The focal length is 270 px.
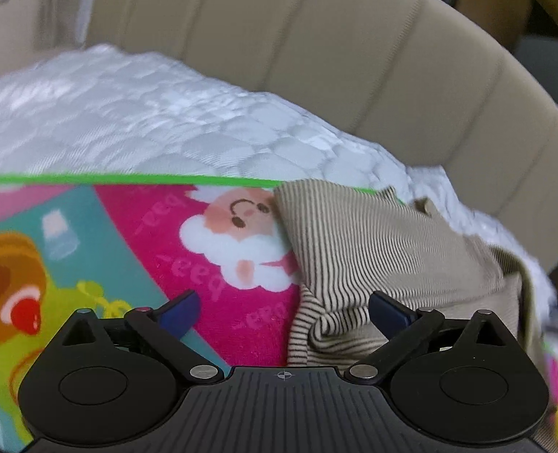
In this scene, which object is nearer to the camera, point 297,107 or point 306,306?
point 306,306

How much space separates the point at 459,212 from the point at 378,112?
0.715 ft

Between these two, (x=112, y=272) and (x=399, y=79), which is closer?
(x=112, y=272)

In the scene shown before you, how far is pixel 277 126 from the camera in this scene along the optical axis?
36.8 cm

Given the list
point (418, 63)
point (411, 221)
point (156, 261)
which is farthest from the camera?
point (418, 63)

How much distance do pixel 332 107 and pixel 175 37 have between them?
0.341 m

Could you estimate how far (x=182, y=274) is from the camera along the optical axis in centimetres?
16.1

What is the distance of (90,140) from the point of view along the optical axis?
0.218m

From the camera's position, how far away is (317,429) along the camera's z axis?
42mm

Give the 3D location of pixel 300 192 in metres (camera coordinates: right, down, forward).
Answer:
(0.017, -0.027, 0.213)

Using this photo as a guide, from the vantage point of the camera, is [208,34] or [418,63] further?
[208,34]

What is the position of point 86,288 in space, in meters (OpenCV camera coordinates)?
(-0.114, 0.036, 0.130)

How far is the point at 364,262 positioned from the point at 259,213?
9.1 cm

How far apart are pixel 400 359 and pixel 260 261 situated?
133 millimetres

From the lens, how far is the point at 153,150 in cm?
23.9

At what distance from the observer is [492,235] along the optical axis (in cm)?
41.6

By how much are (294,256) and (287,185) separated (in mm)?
59

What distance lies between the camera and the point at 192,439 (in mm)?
38

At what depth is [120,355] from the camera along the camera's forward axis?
2.40 inches

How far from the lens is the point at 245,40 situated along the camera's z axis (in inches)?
15.66

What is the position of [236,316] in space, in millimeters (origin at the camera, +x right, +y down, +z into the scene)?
(-26, 53, 156)

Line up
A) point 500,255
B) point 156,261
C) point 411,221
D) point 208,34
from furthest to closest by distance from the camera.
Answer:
point 208,34 → point 500,255 → point 411,221 → point 156,261

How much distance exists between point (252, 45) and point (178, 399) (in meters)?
0.500
